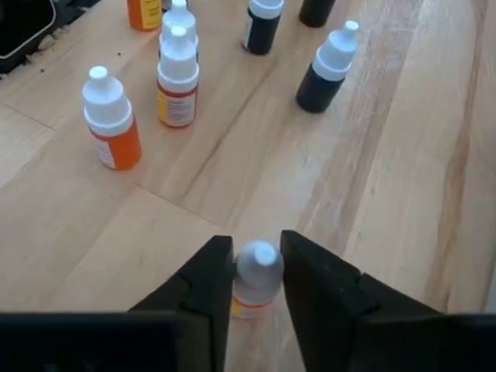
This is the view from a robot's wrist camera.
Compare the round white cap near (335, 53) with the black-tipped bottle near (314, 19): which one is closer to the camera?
Closer: the round white cap

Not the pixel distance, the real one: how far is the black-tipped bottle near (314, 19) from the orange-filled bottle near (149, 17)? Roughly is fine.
That's roughly 10 centimetres.

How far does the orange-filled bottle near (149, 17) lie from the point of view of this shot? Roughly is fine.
Somewhere near 19 centimetres.

